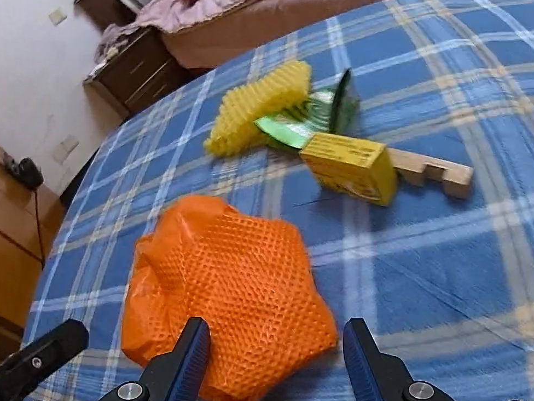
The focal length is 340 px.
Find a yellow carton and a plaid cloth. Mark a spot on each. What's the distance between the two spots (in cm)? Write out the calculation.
Yellow carton: pixel (355, 166), depth ≈ 13.9 cm
Plaid cloth: pixel (519, 265), depth ≈ 10.6 cm
Offset in the image plane ≈ 7.2 cm
Depth offset = 13.9 - 10.6 = 3.3 cm
Total distance = √(offset in the image plane² + depth offset²) = √(7.2² + 3.3²) = 7.9 cm
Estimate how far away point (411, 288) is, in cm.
12.5
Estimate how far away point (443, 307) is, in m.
0.114
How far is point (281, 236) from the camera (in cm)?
14.4
